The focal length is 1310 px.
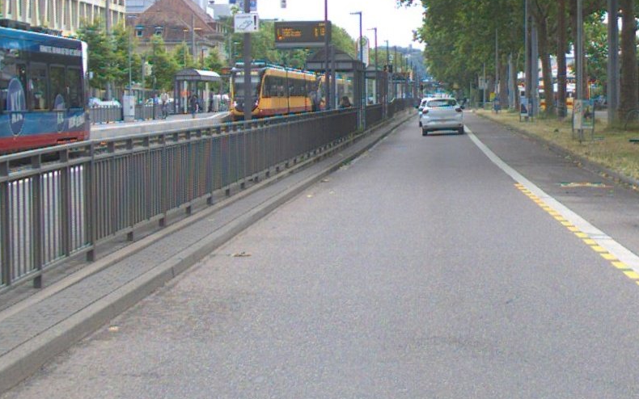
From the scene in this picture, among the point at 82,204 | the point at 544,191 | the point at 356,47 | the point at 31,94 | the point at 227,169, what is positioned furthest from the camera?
the point at 356,47

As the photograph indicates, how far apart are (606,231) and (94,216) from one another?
7.32 metres

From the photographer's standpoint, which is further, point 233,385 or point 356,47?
point 356,47

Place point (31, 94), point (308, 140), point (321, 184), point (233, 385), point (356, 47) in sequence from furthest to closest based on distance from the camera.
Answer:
point (356, 47), point (31, 94), point (308, 140), point (321, 184), point (233, 385)

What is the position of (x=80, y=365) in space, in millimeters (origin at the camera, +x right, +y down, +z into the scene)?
(-1363, 904, 7785)

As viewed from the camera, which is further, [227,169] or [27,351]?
[227,169]

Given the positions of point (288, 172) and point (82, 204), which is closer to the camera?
point (82, 204)

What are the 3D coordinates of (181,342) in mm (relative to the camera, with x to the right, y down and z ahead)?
(-874, 867, 8570)

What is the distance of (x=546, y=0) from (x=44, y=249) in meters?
67.0

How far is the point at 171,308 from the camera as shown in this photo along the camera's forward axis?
9870mm

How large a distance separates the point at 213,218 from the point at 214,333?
7111 mm

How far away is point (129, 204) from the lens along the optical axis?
486 inches

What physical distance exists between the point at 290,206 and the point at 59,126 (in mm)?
19676

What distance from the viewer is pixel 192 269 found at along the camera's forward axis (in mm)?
11902

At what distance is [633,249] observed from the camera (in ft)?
45.8

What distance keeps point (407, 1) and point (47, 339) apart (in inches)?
2035

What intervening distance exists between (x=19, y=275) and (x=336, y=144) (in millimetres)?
27395

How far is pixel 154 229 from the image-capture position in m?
14.1

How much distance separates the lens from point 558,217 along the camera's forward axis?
17.6 meters

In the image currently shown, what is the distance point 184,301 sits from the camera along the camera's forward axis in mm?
10253

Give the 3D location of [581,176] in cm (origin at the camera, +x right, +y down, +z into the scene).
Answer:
(542, -44, 2667)

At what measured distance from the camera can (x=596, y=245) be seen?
14.4 m

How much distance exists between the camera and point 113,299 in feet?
31.7
